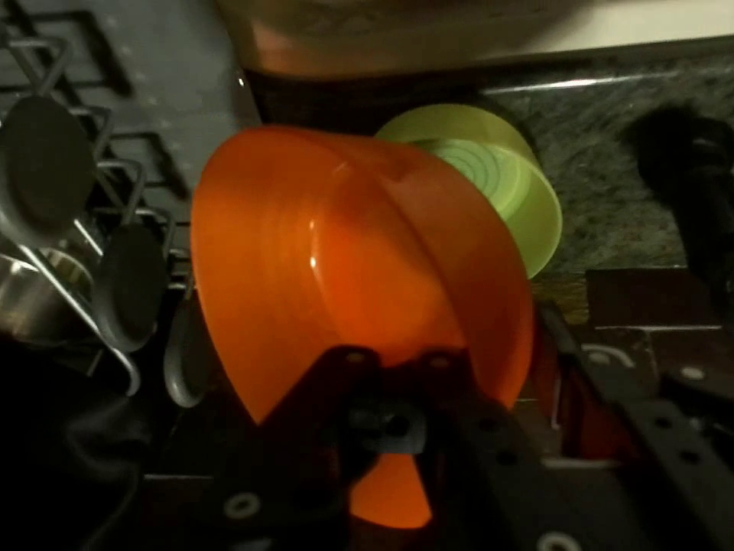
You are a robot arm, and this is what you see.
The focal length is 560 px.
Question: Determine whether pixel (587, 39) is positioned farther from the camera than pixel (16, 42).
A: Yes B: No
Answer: A

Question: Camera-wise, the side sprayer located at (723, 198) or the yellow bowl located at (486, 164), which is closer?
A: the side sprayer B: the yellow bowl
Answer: A

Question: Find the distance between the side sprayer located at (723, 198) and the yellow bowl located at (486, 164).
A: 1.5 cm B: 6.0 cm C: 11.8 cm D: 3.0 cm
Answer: C

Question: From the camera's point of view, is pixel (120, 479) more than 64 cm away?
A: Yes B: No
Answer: B

